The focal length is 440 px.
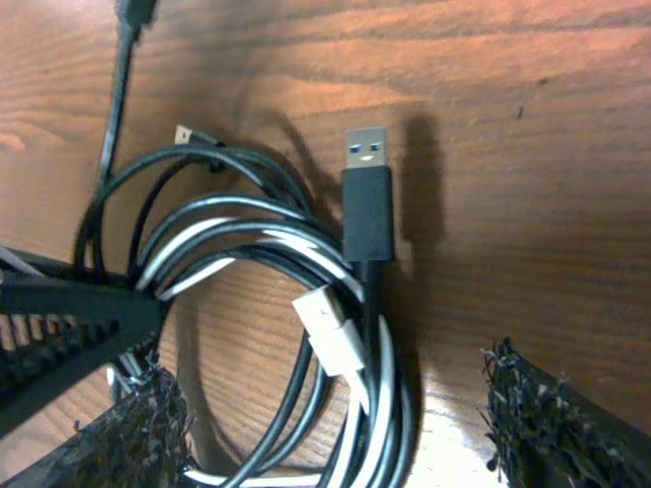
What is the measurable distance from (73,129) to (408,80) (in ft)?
0.840

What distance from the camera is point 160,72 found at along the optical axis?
0.815 ft

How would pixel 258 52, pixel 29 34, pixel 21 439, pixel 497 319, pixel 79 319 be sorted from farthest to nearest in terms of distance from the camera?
1. pixel 29 34
2. pixel 21 439
3. pixel 258 52
4. pixel 79 319
5. pixel 497 319

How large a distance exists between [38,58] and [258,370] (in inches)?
14.09

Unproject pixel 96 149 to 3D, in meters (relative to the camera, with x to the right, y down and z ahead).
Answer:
(-0.146, -0.060, 0.279)

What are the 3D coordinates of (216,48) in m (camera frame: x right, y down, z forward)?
(-0.055, -0.099, 0.221)

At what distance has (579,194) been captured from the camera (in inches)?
4.57

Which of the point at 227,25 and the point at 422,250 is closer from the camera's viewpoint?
the point at 422,250

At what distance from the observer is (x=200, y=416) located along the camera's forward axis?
18.6 centimetres

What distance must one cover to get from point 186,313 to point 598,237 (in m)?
0.164

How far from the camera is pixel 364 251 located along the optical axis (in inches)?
4.72

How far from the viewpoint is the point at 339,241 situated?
0.145 m

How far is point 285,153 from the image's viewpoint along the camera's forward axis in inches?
7.12

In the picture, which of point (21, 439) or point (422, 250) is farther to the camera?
point (21, 439)

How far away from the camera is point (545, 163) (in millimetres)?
122

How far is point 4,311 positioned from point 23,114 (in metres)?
0.305

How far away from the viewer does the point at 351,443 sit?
131mm
